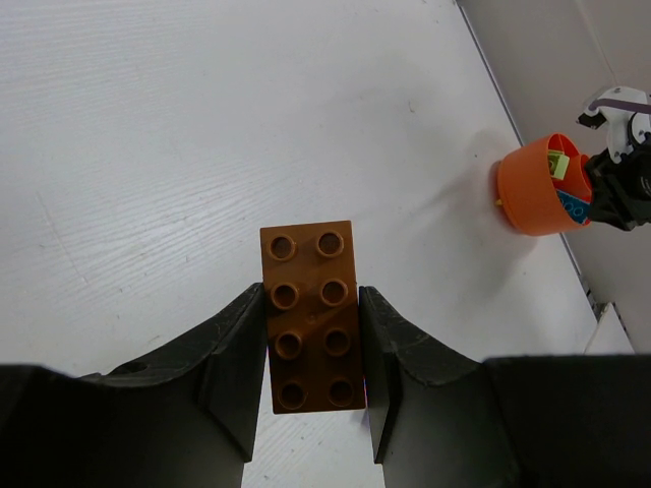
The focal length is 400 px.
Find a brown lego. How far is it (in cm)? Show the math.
Pixel: (310, 317)
Edge pixels: (305, 223), (319, 411)
Apparent span = √((319 - 305)² + (411 - 223)²) = 189 px
True span ≈ 6.6 cm
Distance = focal length × true span / apparent span = 400 × 6.6 / 189 = 14.0 cm
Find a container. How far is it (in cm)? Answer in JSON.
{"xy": [529, 193], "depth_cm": 57.7}
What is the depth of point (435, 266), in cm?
51.0
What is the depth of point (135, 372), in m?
0.069
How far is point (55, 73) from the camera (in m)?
0.294
